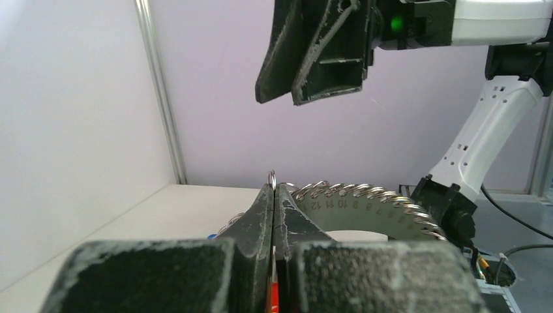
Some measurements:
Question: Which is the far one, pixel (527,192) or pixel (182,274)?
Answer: pixel (527,192)

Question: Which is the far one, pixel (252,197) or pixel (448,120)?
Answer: pixel (252,197)

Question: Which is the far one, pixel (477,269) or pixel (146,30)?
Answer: pixel (146,30)

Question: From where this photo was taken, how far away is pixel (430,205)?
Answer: around 42.6 centimetres

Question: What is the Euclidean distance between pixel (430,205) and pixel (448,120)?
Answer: around 36.6 centimetres

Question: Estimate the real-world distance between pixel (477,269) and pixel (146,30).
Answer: around 100.1 centimetres

